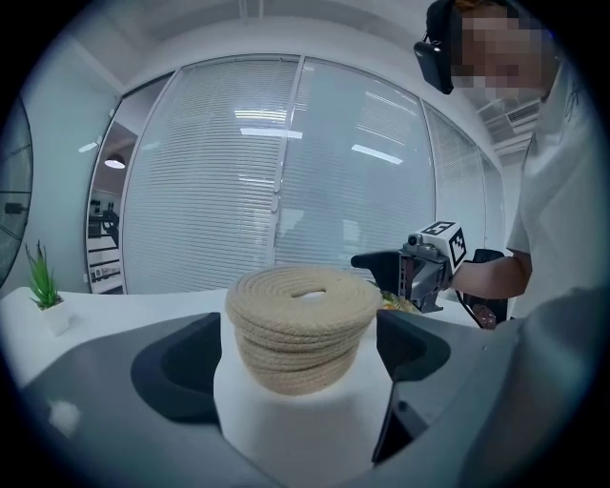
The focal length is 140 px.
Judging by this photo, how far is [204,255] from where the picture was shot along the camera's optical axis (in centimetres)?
67.4

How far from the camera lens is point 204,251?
2.204 ft

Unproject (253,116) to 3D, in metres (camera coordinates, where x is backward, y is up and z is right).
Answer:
(-0.643, 0.734, -0.305)

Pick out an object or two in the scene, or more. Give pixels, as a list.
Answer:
- box (302, 330)

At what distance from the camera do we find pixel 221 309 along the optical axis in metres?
0.270

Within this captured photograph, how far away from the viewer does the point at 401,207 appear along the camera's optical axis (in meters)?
0.784

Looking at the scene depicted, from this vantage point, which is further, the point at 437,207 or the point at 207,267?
the point at 437,207

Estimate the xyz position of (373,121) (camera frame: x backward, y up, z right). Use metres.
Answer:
(-0.723, 0.802, 0.442)

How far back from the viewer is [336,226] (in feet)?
2.432

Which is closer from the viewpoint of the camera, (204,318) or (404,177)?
(204,318)

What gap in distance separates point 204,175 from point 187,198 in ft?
0.517

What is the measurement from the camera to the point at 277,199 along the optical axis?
69.2 centimetres

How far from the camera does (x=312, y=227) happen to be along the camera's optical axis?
0.726 meters

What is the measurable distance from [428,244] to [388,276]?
102mm

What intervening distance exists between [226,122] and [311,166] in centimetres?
58.2

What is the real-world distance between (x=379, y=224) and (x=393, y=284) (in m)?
0.595

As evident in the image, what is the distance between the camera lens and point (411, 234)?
24.0 cm

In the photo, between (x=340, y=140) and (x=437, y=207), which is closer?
(x=340, y=140)
